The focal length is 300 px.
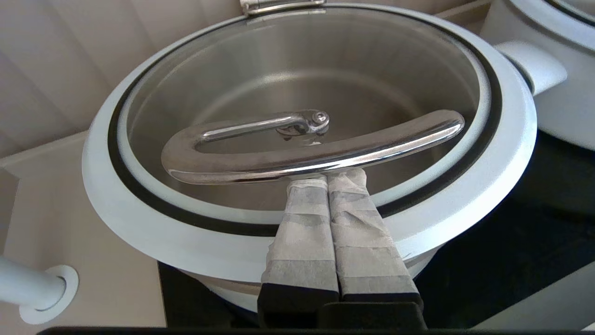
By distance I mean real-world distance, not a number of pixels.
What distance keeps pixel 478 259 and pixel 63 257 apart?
17.38 inches

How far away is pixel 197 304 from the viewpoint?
0.957 ft

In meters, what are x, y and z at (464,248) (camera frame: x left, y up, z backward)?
(-0.171, -0.080, -0.312)

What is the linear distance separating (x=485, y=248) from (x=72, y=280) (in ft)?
1.410

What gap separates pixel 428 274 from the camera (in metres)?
0.299

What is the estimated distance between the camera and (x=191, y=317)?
0.937 feet

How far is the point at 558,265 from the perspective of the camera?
0.976 ft

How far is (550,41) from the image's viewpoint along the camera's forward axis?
0.932 ft

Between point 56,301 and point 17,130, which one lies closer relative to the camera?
point 56,301

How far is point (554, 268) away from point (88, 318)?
0.457 m

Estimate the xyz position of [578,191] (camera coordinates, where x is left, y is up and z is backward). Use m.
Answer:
(-0.316, -0.024, -0.340)

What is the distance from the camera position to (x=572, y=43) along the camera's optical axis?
0.884 feet

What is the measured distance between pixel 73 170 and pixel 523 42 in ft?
1.811

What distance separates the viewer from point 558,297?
0.280 metres

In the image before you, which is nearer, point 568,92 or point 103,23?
point 568,92

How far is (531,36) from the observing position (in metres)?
0.295

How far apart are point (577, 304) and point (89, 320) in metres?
0.456

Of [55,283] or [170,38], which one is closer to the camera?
[55,283]

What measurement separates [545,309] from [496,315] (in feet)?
0.150

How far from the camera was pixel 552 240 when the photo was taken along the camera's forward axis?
1.024 ft

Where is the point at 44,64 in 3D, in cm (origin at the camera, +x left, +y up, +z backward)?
(31.2, 13.0, -37.3)
